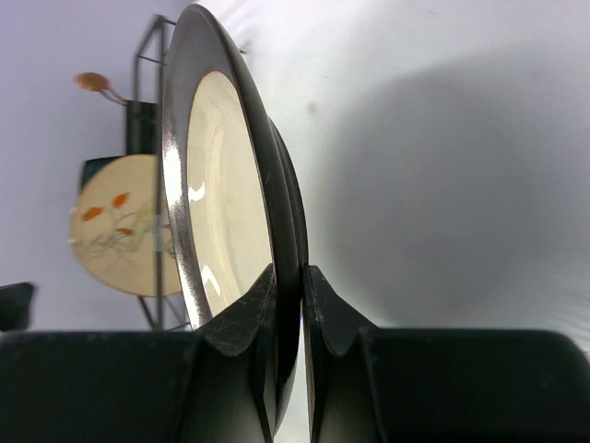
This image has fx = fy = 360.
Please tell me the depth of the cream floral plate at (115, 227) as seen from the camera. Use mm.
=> 499 millimetres from the camera.
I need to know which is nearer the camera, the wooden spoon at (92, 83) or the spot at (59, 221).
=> The wooden spoon at (92, 83) is nearer.
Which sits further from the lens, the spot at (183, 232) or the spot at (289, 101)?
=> The spot at (289, 101), by depth.
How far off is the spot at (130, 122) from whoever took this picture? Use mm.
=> 626 millimetres.
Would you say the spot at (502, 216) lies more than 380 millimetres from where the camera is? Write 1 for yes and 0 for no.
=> 0
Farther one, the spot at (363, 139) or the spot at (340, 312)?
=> The spot at (363, 139) is further away.
